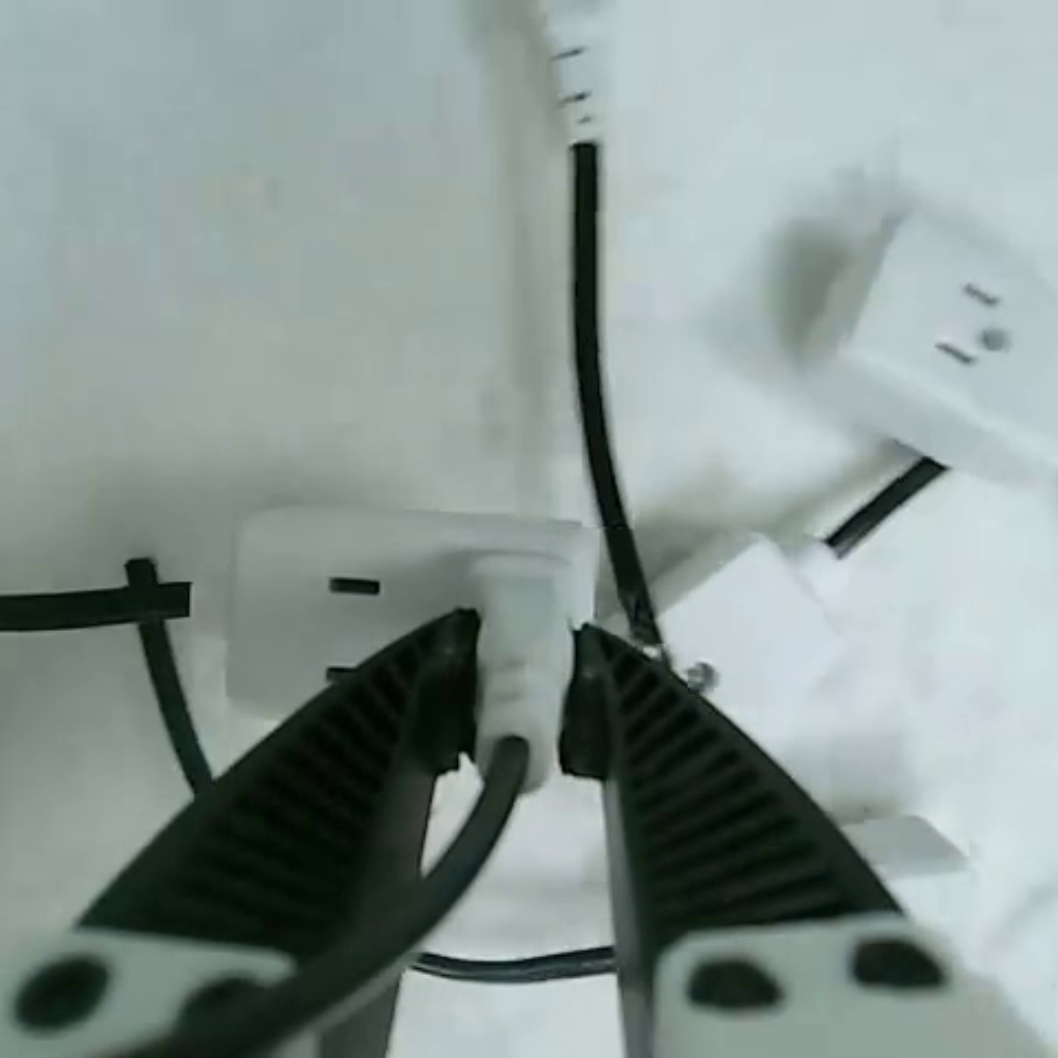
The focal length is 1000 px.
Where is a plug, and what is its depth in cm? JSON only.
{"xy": [946, 347], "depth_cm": 16.4}
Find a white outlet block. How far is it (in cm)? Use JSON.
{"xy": [333, 583], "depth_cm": 14.7}
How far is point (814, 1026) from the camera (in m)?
0.070
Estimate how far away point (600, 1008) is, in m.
0.188
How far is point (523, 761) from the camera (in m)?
0.111
